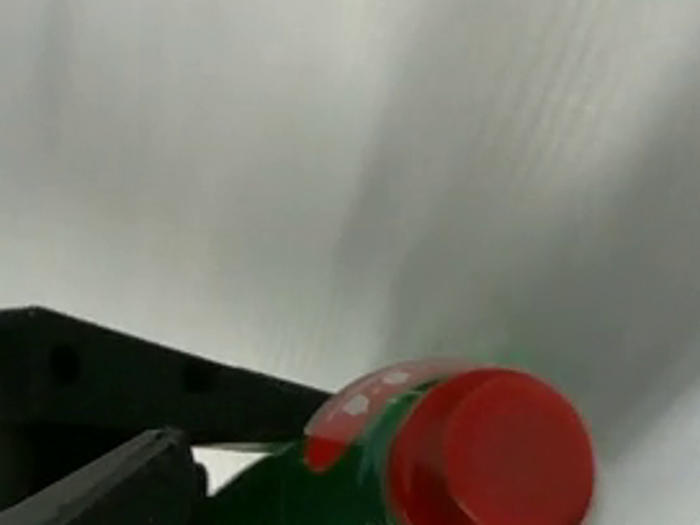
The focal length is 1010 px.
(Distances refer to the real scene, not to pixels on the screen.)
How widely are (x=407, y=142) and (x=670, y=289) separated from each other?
9.5cm

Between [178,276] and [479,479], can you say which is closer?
[479,479]

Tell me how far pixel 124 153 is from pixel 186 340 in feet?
0.25

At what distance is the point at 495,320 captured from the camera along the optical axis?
31.2 cm

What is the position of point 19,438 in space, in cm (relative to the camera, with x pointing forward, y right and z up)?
(20.2, -6.3, -3.4)

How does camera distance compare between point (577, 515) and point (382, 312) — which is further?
point (382, 312)

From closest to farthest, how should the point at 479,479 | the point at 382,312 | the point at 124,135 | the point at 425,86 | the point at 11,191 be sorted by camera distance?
the point at 479,479
the point at 425,86
the point at 382,312
the point at 124,135
the point at 11,191

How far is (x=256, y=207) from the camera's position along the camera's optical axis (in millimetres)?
365

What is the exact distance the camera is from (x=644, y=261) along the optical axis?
0.904ft

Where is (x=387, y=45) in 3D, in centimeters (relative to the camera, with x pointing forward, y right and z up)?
(31.3, 1.2, 6.6)

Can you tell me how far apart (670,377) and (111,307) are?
0.796 ft

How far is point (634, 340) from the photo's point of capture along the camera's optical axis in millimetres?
283

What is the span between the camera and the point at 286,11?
0.34 meters

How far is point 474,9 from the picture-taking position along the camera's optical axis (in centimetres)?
29.1

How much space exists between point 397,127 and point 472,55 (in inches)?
1.40

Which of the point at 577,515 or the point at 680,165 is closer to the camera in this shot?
the point at 577,515

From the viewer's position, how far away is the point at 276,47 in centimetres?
34.2

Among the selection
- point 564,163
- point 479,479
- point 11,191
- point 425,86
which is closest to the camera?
point 479,479

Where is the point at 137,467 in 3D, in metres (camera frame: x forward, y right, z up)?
(0.132, -0.027, -0.026)

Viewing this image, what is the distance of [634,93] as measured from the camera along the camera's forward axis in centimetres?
26.7

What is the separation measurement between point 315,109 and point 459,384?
0.21 meters

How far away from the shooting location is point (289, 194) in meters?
0.35

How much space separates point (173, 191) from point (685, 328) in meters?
0.20
